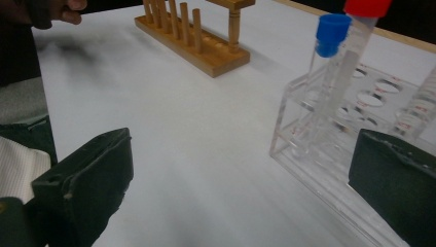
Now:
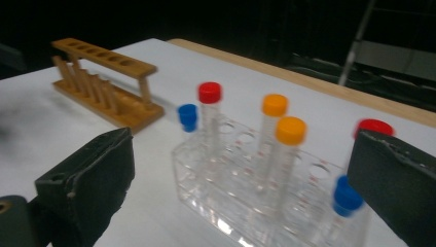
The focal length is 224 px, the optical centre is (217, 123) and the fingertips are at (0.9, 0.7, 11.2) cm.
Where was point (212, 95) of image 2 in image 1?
[378, 4]
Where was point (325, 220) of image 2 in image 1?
out of view
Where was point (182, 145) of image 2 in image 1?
[303, 79]
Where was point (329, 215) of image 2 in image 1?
out of view
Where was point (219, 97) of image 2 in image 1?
[384, 11]
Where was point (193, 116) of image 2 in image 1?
[343, 31]
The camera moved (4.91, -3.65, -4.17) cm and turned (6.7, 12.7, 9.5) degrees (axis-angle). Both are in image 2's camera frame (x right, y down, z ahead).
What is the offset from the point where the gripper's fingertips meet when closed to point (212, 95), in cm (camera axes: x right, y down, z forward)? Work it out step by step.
Same point in image 1: (378, 4)
Lens distortion: small
With the camera's turn undone = (378, 4) rotated by (-6.7, -12.7, -9.5) degrees = (291, 29)
Parallax in x = 291 − 212 = 79 px
Pixels from centre = 291 − 217 = 74 px
Depth = (focal length × move right − pixels from centre × move ahead) / parallax = (224 × 4.91 − 74 × (-4.17)) / 79 = (1099.84 − (-308.58)) / 79 = 1408.42 / 79 = 17.8 cm
Right of the camera = (x − centre x) × depth / focal length = (212 − 217) × 17.8 / 224 = -0.4 cm
Down from the camera = (y − centre y) × depth / focal length = (95 − 123) × 17.8 / 224 = -2.2 cm
From the fingertips = (right, down, depth) − fingertips = (-0.4, -2.2, 17.8) − (0.9, 0.7, 11.2) = (-1.3, -2.9, 6.6) cm
Is that point where the fingertips would close? no
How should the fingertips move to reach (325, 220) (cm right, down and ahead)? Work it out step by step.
Same point in image 1: out of view, so can't triangulate
Depth ≈ 15.0 cm
Right of the camera = (x − centre x) × depth / focal length = (325 − 217) × 15.0 / 224 = 7.2 cm
Down from the camera = (y − centre y) × depth / focal length = (220 − 123) × 15.0 / 224 = 6.5 cm
From the fingertips = (right, down, depth) − fingertips = (7.2, 6.5, 15.0) − (0.9, 0.7, 11.2) = (6.3, 5.8, 3.8) cm
Is that point where the fingertips would close? no
